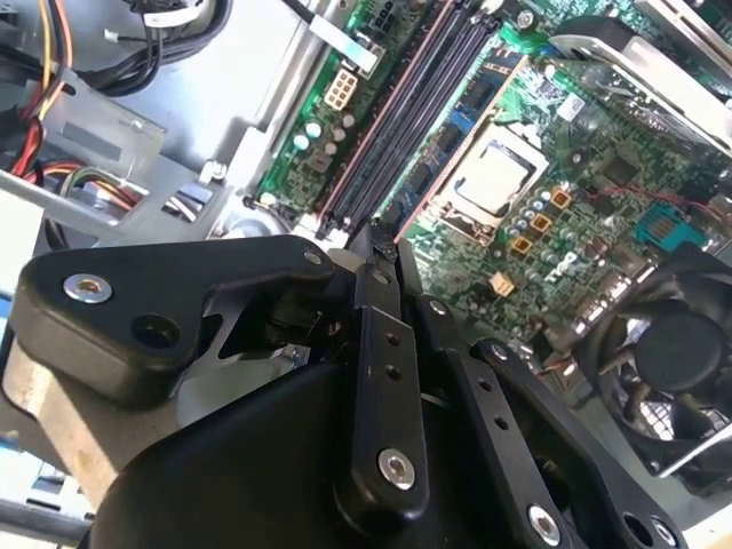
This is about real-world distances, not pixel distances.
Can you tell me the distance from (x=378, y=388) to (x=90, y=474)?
0.043 meters

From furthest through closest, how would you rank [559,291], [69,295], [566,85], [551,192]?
1. [559,291]
2. [551,192]
3. [566,85]
4. [69,295]

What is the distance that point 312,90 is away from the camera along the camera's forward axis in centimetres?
24.9

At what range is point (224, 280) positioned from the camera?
0.087 meters

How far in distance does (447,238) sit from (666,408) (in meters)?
0.151

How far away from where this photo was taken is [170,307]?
0.244ft

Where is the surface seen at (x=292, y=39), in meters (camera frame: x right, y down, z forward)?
(-0.040, -0.131, 0.251)

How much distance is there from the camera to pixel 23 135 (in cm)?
19.5

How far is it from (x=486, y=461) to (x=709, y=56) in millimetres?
272

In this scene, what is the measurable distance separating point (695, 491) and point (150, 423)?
0.247m

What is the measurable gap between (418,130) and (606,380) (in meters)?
0.177

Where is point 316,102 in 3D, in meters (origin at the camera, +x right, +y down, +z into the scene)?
(-0.027, -0.095, 0.251)

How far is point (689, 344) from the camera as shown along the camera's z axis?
22.3 cm

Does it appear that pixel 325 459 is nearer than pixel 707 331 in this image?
Yes

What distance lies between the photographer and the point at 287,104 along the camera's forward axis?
262mm

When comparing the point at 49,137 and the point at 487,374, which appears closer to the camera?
the point at 487,374

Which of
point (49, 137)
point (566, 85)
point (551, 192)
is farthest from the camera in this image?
point (551, 192)

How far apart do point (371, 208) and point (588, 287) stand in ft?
0.557

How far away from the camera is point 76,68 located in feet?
0.816

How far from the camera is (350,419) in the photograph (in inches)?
2.76

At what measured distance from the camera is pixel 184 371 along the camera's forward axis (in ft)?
0.224

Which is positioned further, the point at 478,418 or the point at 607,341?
the point at 607,341

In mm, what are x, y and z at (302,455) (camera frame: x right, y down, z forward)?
(-9, 27, 67)
